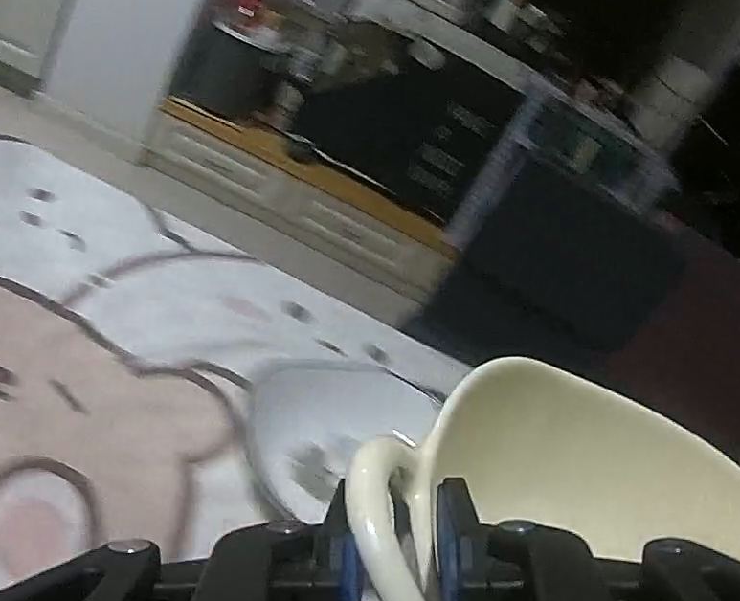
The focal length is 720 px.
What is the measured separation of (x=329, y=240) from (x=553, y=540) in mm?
2262

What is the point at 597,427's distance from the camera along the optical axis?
214mm

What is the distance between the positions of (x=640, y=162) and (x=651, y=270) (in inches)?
37.02

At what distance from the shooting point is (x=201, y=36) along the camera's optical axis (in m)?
2.15

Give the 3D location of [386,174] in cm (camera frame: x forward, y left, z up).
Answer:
(228.2, -5.1, 40.5)

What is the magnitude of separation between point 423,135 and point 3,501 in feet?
6.42

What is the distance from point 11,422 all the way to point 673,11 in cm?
244.7

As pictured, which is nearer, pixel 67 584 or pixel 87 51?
pixel 67 584

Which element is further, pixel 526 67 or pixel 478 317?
pixel 526 67

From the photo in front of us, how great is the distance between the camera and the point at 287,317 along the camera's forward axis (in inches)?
27.17

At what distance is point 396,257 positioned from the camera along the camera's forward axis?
2337 mm

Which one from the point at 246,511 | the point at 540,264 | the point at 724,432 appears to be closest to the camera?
the point at 246,511

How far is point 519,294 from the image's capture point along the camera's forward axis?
4.499 ft

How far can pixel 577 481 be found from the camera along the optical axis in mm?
209

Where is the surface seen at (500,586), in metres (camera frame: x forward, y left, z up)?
(0.096, -0.018, -0.041)

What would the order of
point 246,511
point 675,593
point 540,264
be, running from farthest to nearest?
1. point 540,264
2. point 246,511
3. point 675,593

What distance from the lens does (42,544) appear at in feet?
1.26

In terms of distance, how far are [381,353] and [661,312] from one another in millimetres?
1509

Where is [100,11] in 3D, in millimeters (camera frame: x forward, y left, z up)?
(2059, 871, 935)

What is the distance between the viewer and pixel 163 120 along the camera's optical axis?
2225mm

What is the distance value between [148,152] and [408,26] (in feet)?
3.08

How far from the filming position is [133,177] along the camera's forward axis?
2.20 m

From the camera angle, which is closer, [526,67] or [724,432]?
[526,67]
